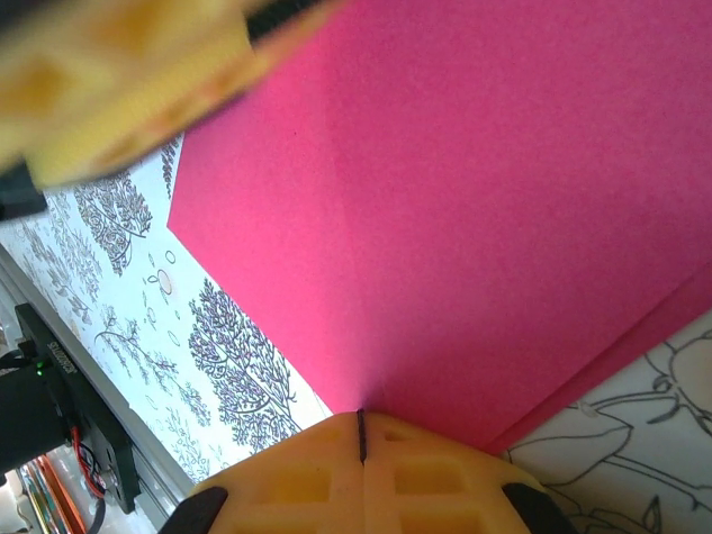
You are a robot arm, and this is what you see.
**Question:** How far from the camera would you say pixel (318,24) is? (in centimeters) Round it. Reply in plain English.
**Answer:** Seen from the camera, pixel (318,24) lies at a depth of 7 cm.

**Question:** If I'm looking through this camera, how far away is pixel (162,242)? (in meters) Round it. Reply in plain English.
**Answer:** Relative to the camera, pixel (162,242) sits at a depth of 0.14 m.

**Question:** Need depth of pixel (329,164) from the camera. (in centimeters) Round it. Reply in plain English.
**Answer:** Looking through the camera, pixel (329,164) is about 8 cm away.

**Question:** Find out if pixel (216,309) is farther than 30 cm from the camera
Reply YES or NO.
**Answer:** NO

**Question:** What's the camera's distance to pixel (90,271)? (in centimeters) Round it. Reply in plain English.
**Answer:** Pixel (90,271) lies at roughly 21 cm from the camera.

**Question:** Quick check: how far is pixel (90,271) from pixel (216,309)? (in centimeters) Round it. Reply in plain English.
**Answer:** The distance separating pixel (90,271) and pixel (216,309) is roughly 12 cm.

